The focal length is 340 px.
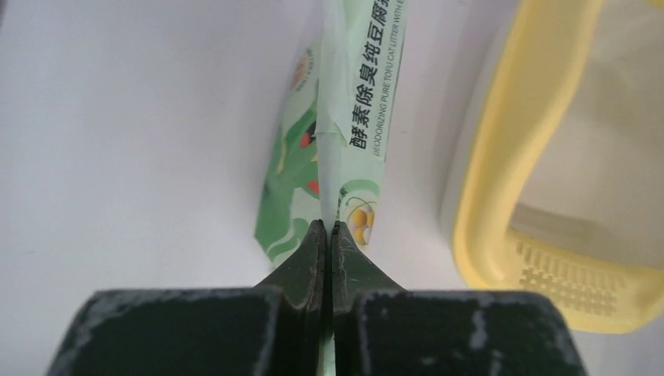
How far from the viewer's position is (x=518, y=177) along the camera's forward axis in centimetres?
29.6

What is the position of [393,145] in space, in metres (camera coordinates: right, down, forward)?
(0.070, -0.052, 0.394)

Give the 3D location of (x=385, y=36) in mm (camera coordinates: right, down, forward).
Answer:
(27, -78, 171)

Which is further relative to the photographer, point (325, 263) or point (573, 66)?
point (573, 66)

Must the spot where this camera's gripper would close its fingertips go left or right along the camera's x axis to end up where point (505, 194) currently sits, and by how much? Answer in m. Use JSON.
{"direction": "right", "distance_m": 0.156}

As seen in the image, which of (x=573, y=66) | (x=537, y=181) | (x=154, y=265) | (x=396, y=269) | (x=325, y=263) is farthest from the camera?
(x=537, y=181)

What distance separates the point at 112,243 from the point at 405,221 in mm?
313

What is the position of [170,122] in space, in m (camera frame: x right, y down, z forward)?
(-0.167, -0.069, 0.343)

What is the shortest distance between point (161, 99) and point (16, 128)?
130mm

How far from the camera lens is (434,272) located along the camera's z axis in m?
0.407

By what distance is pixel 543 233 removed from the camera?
43.7 centimetres

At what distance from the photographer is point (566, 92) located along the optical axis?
27.5 cm

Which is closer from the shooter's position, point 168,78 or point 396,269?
point 168,78

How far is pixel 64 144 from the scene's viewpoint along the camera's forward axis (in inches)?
12.70

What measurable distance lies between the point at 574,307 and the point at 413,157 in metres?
0.226

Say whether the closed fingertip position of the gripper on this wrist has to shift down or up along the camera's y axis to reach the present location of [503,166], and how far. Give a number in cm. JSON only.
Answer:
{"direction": "up", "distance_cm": 3.9}

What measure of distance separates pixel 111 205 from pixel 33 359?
160 mm

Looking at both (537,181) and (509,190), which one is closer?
(509,190)

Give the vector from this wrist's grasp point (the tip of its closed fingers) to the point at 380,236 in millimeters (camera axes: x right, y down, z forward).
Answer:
(57, 36, 243)

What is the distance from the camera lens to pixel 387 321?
0.032 m

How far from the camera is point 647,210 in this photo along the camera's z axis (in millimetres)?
473

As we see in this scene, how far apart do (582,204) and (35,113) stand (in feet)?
2.098

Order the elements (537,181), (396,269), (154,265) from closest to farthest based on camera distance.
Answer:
(154,265) → (396,269) → (537,181)

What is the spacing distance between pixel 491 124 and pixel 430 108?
9.4cm

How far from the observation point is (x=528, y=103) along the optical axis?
0.297 m

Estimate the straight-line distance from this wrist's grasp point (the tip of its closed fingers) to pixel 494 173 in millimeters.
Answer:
221

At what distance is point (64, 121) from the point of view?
0.322 meters
